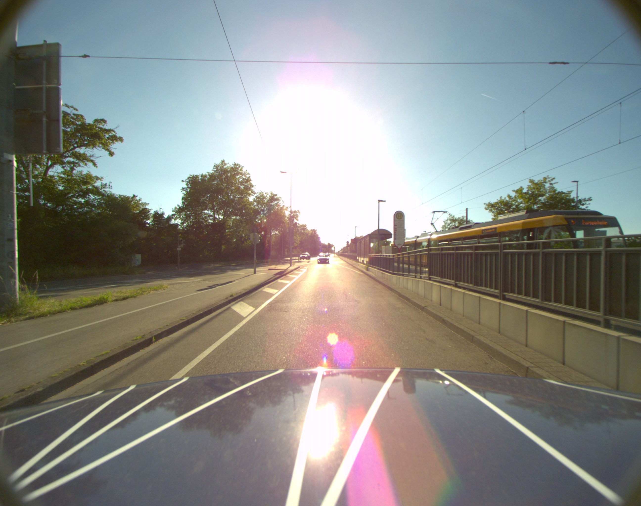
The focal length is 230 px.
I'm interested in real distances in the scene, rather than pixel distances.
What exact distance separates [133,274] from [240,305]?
1629cm

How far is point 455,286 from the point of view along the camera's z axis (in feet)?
16.9

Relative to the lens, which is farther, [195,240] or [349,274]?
[195,240]

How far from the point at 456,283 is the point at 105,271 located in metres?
22.2

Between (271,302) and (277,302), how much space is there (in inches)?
8.7

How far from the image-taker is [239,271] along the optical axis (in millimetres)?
20546

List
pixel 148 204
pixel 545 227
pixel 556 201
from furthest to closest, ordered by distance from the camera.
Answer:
pixel 148 204 > pixel 556 201 > pixel 545 227

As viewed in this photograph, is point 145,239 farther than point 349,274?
Yes

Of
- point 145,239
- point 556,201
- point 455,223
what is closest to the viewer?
point 145,239

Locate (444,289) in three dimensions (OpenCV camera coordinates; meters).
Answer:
(3.15, 0.87, 5.77)

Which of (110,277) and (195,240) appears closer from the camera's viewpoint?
(110,277)

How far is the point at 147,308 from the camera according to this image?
261 inches

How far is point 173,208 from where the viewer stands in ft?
115

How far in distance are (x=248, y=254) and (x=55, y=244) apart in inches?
1122

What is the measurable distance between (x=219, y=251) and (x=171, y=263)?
29.0 ft

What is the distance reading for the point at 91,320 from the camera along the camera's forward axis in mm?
5506

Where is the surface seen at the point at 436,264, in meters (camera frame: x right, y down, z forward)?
(3.12, 0.26, 6.11)

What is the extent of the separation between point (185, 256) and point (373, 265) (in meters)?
26.6

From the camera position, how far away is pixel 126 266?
58.8 feet

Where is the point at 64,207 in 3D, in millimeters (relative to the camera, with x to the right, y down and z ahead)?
(-16622, -3126, 14558)

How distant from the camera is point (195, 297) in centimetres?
828

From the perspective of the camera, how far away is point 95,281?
46.8ft

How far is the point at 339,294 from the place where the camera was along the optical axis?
886 cm
